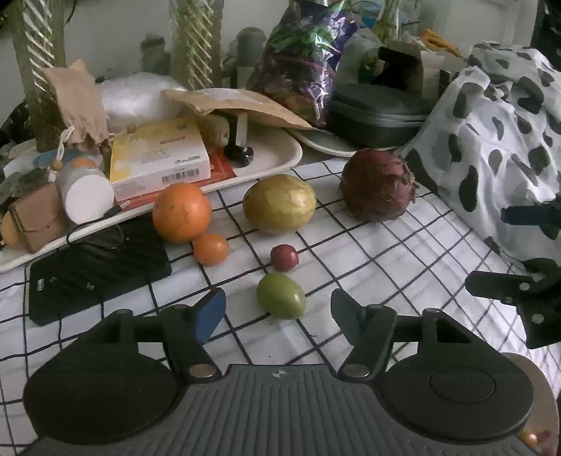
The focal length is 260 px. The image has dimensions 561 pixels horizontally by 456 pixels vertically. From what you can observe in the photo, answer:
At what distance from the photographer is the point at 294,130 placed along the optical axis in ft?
1.142

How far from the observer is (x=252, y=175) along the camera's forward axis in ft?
0.889

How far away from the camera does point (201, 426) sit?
0.134 feet

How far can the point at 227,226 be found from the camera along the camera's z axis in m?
0.238

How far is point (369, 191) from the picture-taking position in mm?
226

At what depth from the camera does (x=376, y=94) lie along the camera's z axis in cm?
34.9

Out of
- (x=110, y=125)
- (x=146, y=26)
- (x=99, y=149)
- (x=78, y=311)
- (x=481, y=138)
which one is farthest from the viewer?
(x=146, y=26)

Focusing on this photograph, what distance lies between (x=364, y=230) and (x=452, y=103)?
0.856 feet

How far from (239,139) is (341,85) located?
0.638ft

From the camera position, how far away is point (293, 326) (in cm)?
18.1

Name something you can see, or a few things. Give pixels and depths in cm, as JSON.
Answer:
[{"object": "small orange", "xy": [210, 249], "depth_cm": 19.9}, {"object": "cream tray", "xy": [281, 158], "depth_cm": 31.0}, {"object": "tiny red fruit", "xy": [284, 258], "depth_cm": 20.3}, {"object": "small green fruit", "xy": [281, 295], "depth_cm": 17.2}, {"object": "yellow box", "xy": [160, 158], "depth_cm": 24.6}, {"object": "checked cloth", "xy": [386, 281], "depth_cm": 21.4}]

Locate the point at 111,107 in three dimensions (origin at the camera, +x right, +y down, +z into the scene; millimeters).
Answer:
(-207, -156, 246)

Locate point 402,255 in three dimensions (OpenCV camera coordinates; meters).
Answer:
(0.122, 0.022, 0.235)

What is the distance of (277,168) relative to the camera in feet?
0.939

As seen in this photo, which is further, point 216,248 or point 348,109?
point 348,109

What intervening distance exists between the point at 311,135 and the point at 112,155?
0.258 metres

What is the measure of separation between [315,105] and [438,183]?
202 millimetres
